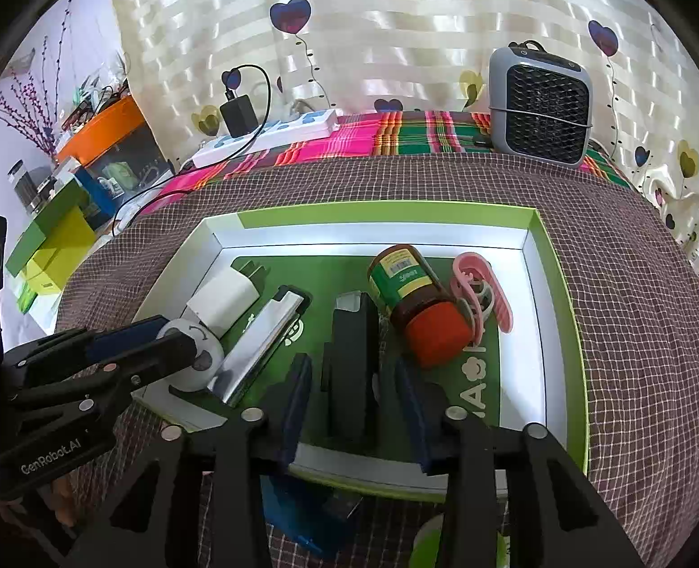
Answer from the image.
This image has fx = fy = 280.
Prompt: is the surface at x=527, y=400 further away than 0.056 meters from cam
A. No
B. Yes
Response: B

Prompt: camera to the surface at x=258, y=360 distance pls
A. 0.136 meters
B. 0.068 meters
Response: A

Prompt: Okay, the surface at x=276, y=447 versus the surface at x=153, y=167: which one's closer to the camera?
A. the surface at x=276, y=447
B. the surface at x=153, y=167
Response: A

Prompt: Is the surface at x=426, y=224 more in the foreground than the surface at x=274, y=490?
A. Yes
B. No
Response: B

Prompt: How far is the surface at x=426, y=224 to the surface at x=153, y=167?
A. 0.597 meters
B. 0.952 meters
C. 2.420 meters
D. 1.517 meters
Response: A

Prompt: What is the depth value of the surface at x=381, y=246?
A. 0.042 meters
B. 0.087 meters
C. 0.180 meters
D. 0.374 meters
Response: C

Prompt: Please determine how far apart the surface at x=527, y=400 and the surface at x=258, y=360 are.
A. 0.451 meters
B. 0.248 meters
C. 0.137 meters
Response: C

